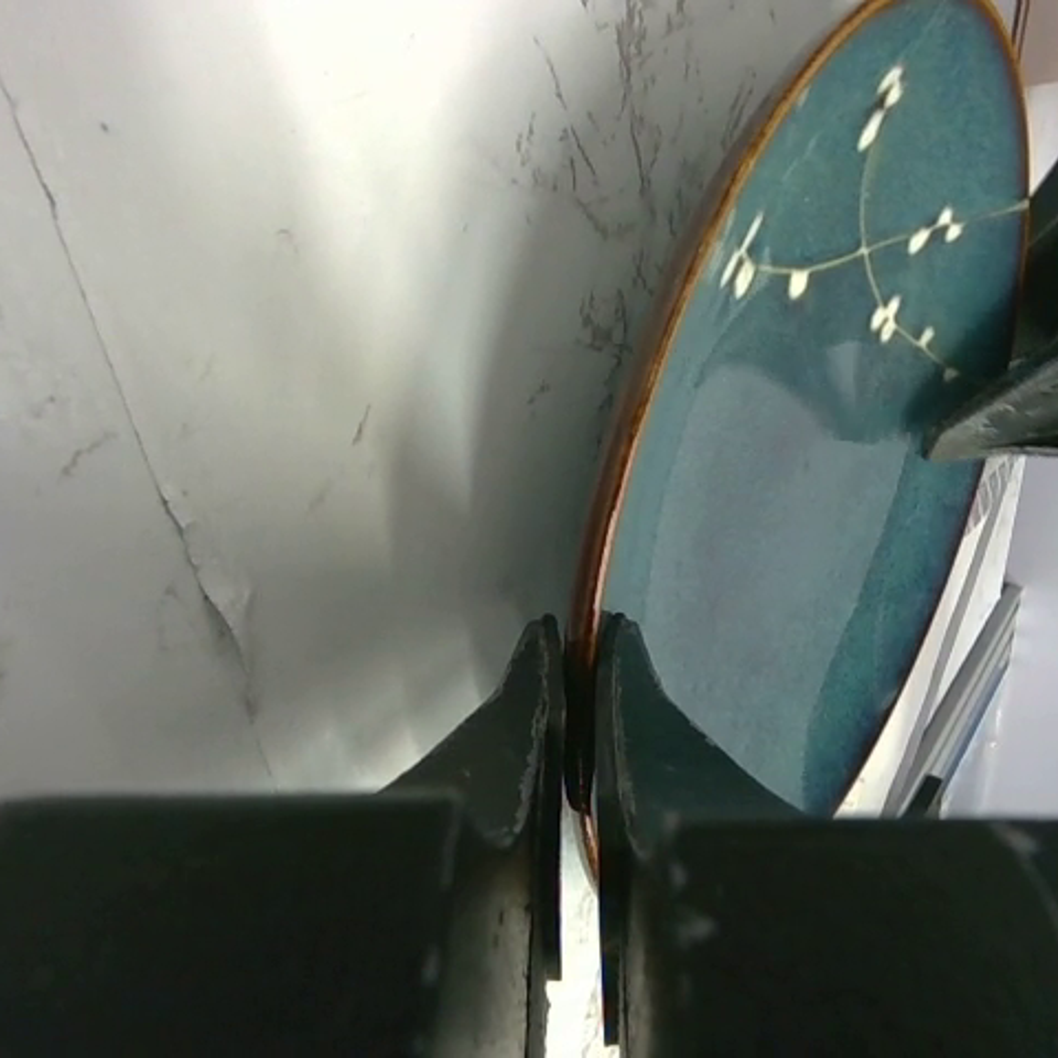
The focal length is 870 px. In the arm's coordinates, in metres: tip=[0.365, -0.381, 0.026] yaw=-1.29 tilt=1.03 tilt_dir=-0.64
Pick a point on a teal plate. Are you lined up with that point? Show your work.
Teal plate: pixel (823, 483)
Where the gripper would land, going straight down: (520, 620)
Error right in the image: about 0.108 m
Error up in the image: about 0.003 m
Image right, in the arm's axes = (cos(yaw), sin(yaw)) = (cos(-1.29), sin(-1.29)) = (0.277, -0.961)
Image up, in the arm's axes = (-sin(yaw), cos(yaw)) = (0.961, 0.277)
Move = error right * image right + error up * image up = 0.108 * (0.277, -0.961) + 0.003 * (0.961, 0.277) = (0.033, -0.103) m
New position = tip + move = (0.365, -0.381) + (0.033, -0.103) = (0.398, -0.484) m
Distance to move = sqrt(0.033^2 + (-0.103)^2) = 0.108 m
Lined up (within 0.02 m)? 0.108 >= 0.02, so no
